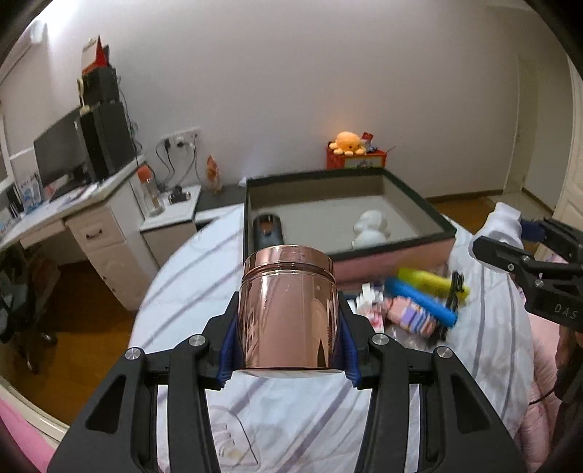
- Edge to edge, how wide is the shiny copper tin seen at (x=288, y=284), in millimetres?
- approx. 42 millimetres
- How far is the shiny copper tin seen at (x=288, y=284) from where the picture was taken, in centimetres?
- approx. 8.9 centimetres
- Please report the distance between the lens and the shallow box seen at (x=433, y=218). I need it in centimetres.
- approx. 28.7 centimetres
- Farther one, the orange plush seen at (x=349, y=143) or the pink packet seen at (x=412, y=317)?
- the orange plush
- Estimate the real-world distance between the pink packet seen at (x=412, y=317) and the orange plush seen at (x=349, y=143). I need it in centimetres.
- approx. 114.4 centimetres
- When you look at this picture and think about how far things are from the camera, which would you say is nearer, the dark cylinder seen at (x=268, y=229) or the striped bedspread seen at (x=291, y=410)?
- the striped bedspread
